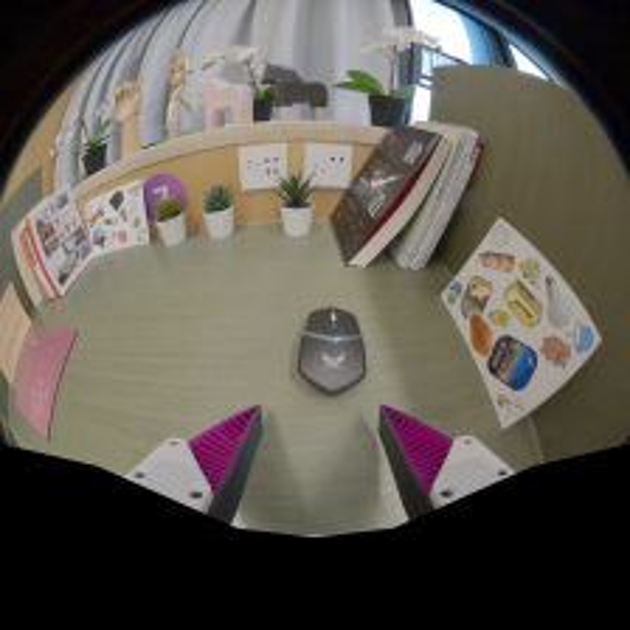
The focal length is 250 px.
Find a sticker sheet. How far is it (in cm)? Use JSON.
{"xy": [524, 319], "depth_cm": 19.2}
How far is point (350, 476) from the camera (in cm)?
16.5
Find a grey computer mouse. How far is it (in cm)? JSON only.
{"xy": [330, 350], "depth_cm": 22.4}
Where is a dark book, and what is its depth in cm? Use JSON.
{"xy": [392, 184], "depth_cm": 30.5}
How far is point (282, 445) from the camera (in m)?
0.18
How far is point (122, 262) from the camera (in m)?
0.38
